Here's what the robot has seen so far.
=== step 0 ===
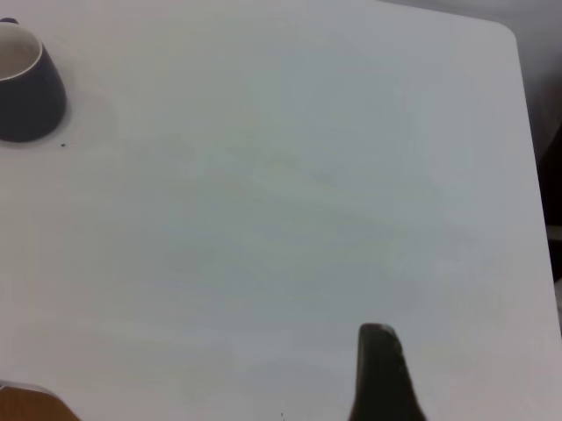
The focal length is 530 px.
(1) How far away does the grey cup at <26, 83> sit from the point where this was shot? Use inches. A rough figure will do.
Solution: About 19 inches
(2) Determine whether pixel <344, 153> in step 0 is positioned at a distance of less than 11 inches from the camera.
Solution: No
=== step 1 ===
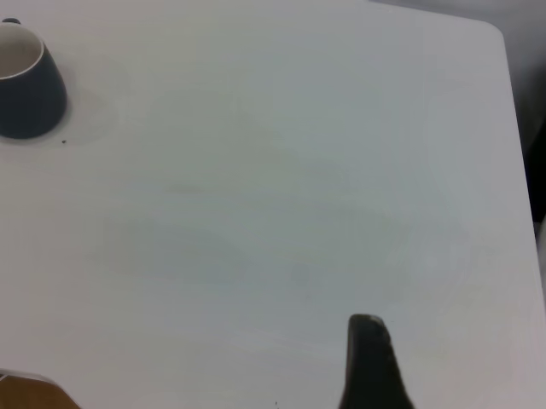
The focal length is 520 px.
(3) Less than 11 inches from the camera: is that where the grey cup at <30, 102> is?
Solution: No
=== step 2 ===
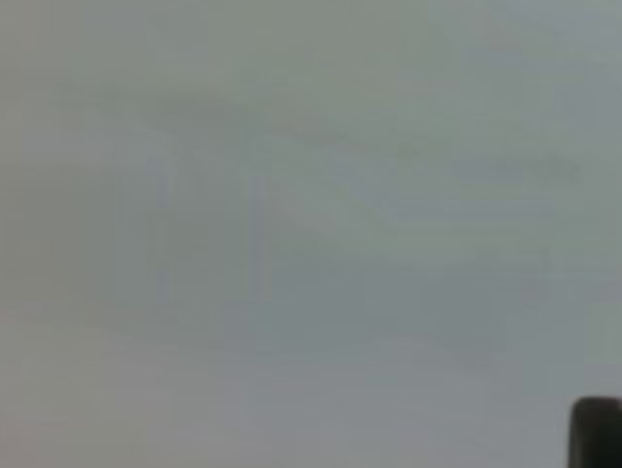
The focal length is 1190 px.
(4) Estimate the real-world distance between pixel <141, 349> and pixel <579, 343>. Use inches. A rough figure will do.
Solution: About 7 inches
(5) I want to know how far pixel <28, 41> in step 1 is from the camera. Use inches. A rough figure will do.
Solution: About 20 inches
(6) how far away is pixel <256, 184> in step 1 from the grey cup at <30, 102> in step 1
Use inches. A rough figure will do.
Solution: About 9 inches
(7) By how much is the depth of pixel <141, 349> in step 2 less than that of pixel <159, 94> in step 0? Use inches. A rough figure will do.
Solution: 4 inches
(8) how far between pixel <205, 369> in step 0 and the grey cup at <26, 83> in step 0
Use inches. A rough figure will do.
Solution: About 12 inches
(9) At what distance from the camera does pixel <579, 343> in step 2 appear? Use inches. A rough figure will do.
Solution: About 20 inches
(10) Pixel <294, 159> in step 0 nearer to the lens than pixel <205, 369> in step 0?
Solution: No
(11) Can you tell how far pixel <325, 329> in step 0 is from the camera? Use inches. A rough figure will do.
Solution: About 19 inches
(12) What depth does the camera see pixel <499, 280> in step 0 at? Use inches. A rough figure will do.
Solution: About 21 inches
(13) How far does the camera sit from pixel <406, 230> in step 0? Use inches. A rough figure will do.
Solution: About 21 inches
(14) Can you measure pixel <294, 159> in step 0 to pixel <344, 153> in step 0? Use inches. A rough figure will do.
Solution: About 2 inches
